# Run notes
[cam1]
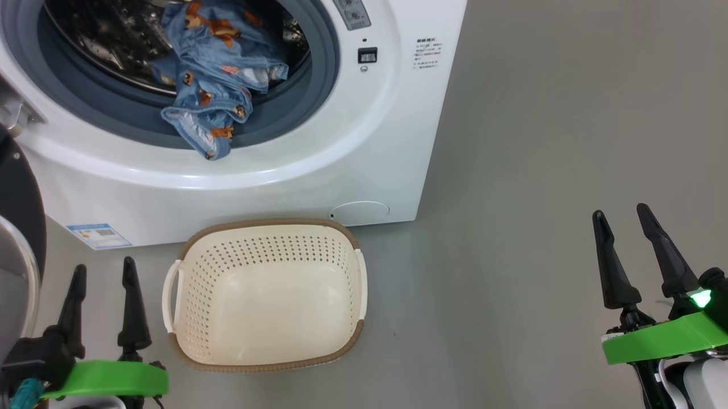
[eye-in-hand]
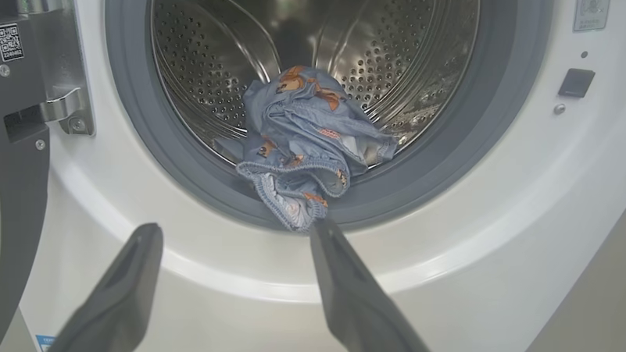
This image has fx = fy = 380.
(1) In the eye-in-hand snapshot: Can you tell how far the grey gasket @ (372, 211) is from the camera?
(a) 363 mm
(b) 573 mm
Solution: (a)
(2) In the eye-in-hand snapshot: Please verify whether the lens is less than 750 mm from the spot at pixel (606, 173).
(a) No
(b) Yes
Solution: (b)
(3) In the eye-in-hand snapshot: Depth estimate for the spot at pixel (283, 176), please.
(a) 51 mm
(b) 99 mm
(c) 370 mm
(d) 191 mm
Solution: (c)
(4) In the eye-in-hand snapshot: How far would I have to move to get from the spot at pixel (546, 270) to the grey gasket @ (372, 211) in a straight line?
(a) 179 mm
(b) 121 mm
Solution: (a)
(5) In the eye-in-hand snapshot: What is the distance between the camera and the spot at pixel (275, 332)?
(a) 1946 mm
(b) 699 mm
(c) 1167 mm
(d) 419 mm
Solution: (d)
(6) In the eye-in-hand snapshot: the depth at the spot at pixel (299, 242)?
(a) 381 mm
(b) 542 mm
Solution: (a)
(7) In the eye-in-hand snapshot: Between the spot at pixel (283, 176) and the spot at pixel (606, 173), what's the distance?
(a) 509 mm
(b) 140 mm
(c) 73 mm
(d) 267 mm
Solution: (d)
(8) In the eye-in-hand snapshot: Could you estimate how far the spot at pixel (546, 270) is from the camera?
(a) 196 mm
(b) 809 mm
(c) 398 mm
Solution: (c)
